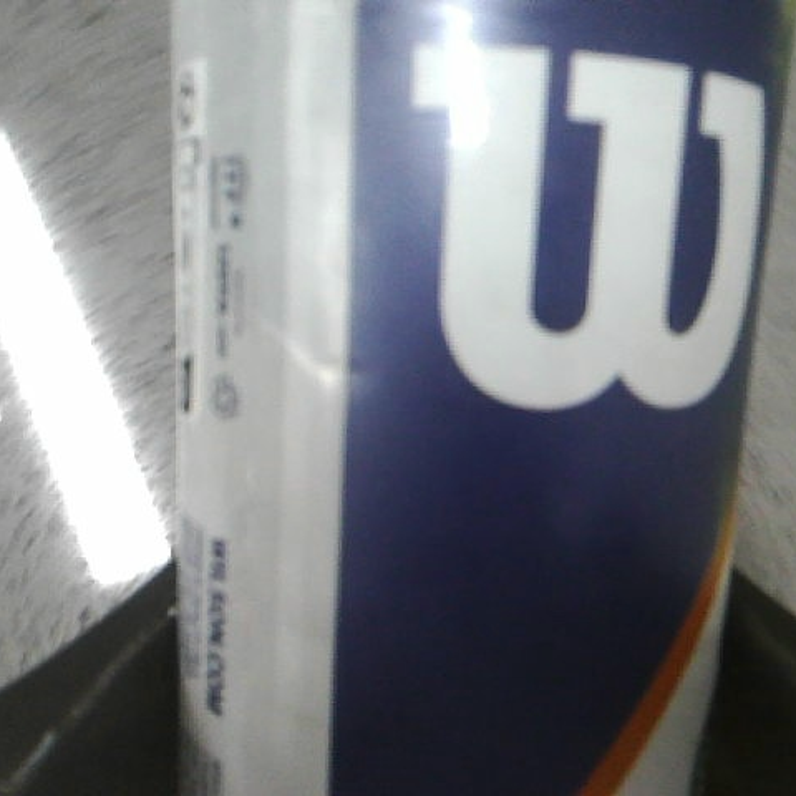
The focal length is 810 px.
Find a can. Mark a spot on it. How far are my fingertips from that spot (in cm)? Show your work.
Where the fingertips would meet: at (461, 602), depth: about 11.7 cm
Can: at (480, 417), depth: about 6.6 cm
Forward = object depth - fingertip depth = 6.6 - 11.7 = -5.1 cm
Right of the fingertips: about 0.0 cm
Down from the fingertips: about -2.9 cm
Total distance = sqrt(forward^2 + right^2 + down^2) = sqrt((-5.1)^2 + 0.0^2 + (-2.9)^2) = 5.9 cm
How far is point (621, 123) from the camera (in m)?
0.066
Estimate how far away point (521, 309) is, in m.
0.066
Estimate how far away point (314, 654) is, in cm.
6.8
